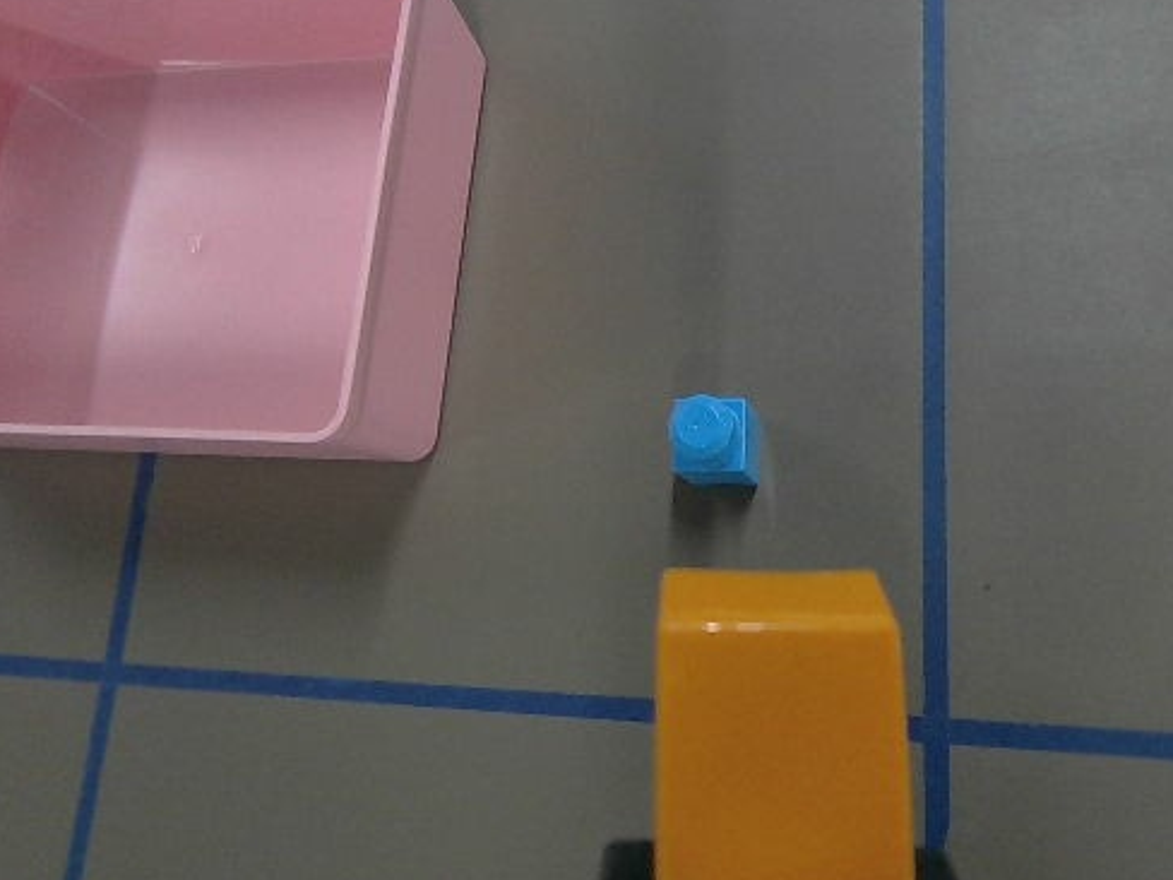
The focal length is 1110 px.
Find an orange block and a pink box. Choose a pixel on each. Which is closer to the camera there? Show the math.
Orange block: pixel (782, 705), depth ≈ 14.4 cm
Pink box: pixel (193, 155), depth ≈ 62.0 cm
Depths: 14.4 < 62.0
Closer: orange block
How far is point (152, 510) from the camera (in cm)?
55.9
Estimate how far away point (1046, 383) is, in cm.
48.0
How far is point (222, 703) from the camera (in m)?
0.521
